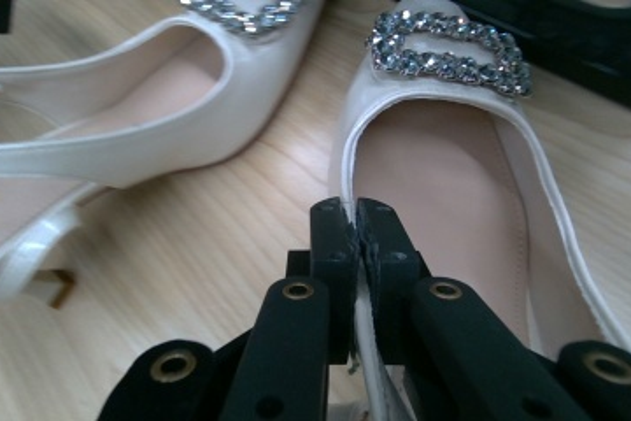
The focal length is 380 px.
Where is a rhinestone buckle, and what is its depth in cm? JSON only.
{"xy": [503, 74], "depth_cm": 13.8}
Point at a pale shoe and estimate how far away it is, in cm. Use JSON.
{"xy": [156, 106], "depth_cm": 20.6}
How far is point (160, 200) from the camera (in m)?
0.20
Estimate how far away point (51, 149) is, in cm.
12.9
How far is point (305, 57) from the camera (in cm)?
20.3
